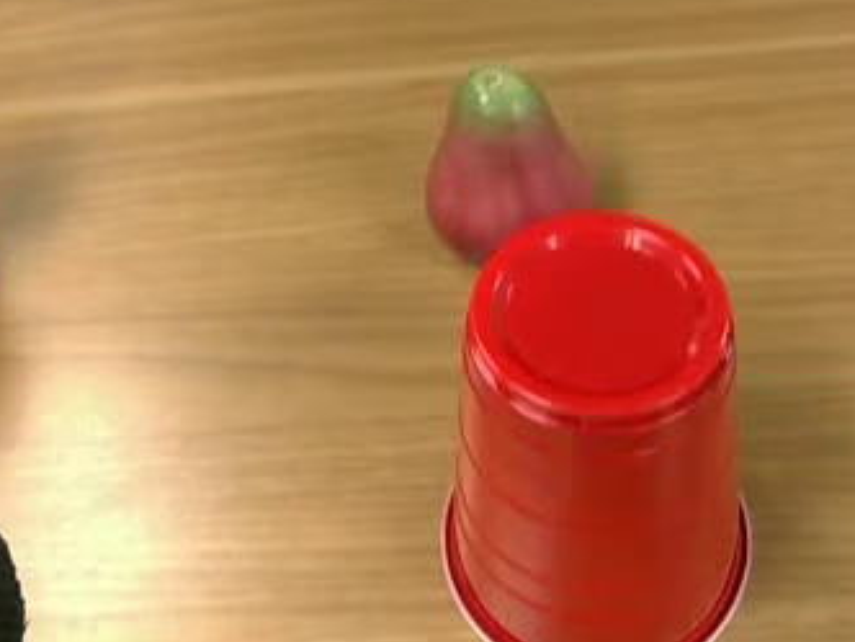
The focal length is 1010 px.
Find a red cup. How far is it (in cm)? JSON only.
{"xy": [598, 532], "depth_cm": 24.3}
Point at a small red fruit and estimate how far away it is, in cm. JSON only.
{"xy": [506, 171], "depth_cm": 35.6}
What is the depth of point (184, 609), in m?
0.31
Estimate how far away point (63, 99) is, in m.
0.49
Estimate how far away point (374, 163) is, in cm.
44.4
